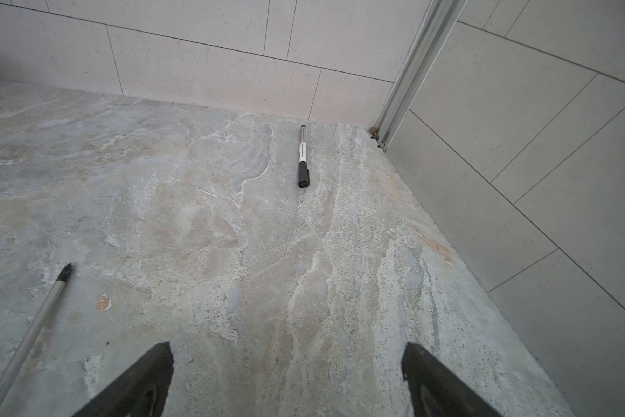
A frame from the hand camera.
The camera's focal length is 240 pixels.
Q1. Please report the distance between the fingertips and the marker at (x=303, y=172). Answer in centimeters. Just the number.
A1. 21.8

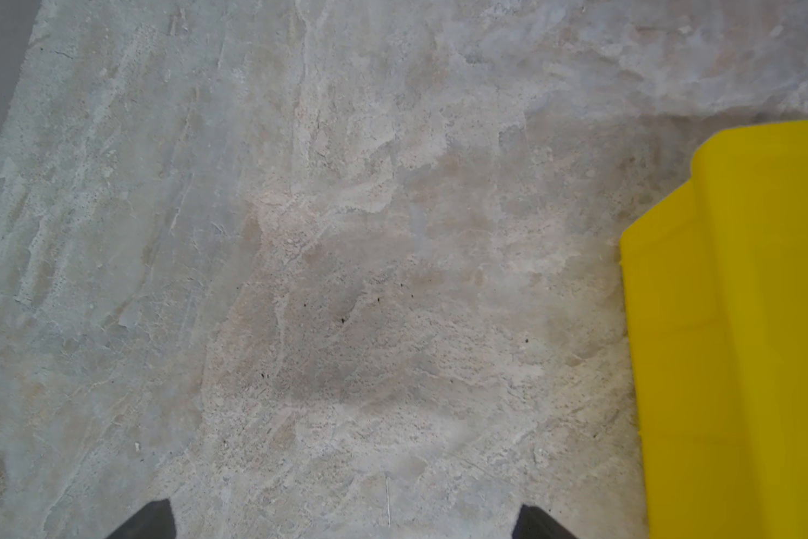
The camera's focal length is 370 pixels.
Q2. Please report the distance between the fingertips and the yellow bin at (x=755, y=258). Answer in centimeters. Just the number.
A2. 17.3

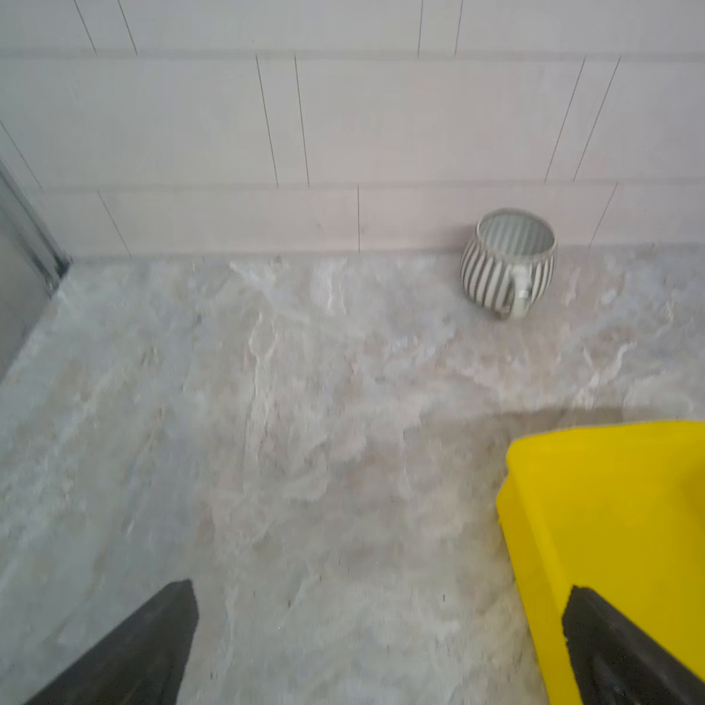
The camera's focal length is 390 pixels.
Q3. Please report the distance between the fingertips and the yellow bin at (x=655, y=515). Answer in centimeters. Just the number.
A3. 30.4

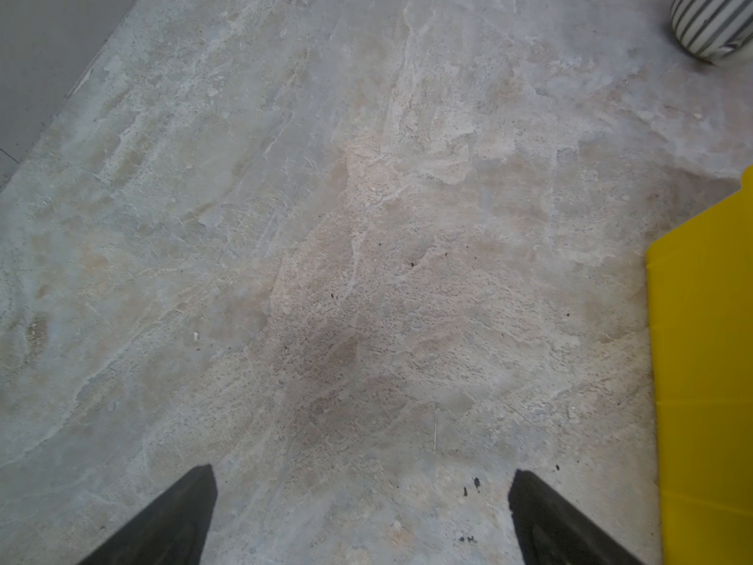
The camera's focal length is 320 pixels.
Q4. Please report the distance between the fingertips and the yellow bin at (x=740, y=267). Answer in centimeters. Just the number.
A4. 20.6

